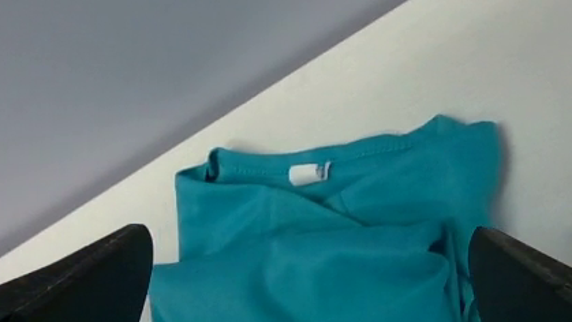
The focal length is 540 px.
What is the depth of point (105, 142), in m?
0.40
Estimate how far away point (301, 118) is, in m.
0.34
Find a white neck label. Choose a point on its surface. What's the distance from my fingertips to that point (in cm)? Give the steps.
Where the fingertips would meet: at (299, 229), depth ≈ 14.9 cm
White neck label: at (307, 175), depth ≈ 31.7 cm
Ahead = object depth − fingertip depth = 31.7 − 14.9 = 16.8 cm
Right of the fingertips ≈ 0.2 cm
Down from the fingertips ≈ -1.1 cm
Distance = √(ahead² + right² + down²) = √(16.8² + 0.2² + (-1.1)²) = 16.8 cm
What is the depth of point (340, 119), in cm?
32.7
